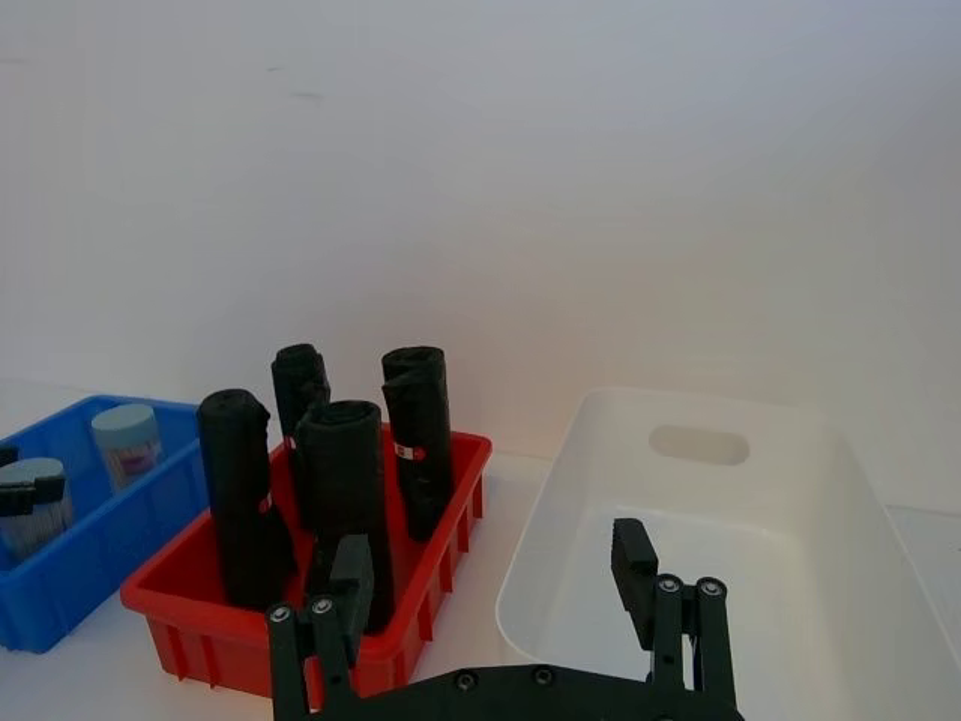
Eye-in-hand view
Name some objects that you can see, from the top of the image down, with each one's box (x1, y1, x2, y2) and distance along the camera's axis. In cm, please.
- black plastic bag roll: [270, 344, 330, 527], 44.7 cm
- black plastic bag roll: [381, 347, 453, 541], 42.9 cm
- black plastic bag roll: [197, 389, 296, 610], 39.6 cm
- white plastic bin: [497, 389, 961, 721], 38.2 cm
- blue plastic basket: [0, 395, 207, 653], 38.4 cm
- black plastic bag roll: [296, 401, 393, 632], 34.6 cm
- clear plastic container: [92, 404, 162, 493], 51.3 cm
- red plastic basket: [120, 427, 491, 707], 33.6 cm
- clear plastic container: [0, 458, 74, 562], 44.7 cm

